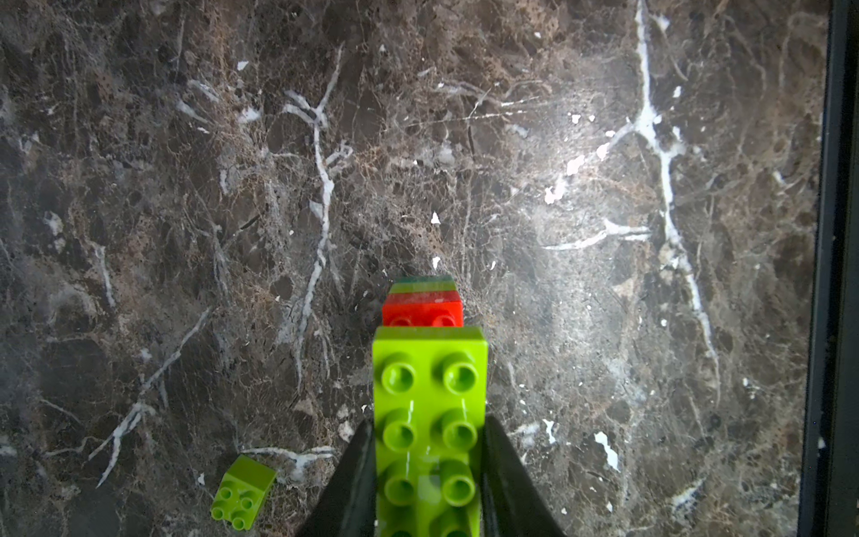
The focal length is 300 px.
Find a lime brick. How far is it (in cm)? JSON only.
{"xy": [248, 478], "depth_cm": 21.7}
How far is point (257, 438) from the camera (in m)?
0.230
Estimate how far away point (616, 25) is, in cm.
19.5
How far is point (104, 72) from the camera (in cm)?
20.9
